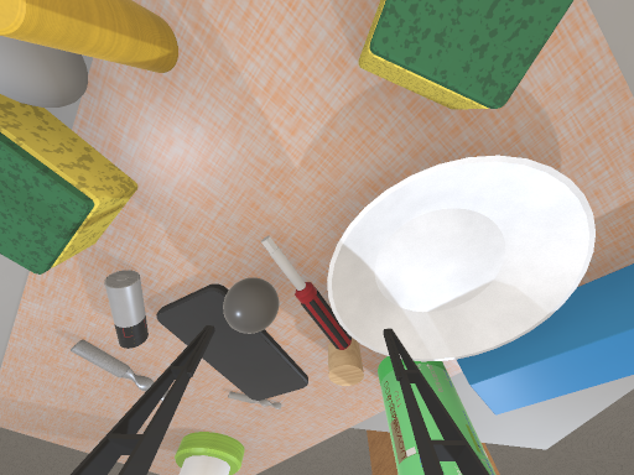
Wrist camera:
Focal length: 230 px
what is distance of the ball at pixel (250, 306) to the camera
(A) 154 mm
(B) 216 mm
A

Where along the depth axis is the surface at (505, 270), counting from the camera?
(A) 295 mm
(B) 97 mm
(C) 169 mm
C

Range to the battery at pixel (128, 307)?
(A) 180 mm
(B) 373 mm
A

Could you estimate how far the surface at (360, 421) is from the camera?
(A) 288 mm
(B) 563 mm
A

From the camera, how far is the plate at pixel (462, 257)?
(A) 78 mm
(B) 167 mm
B

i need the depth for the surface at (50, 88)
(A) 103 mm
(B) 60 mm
A

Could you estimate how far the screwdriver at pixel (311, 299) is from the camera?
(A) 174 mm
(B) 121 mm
A

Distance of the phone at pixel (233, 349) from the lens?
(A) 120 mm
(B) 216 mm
B

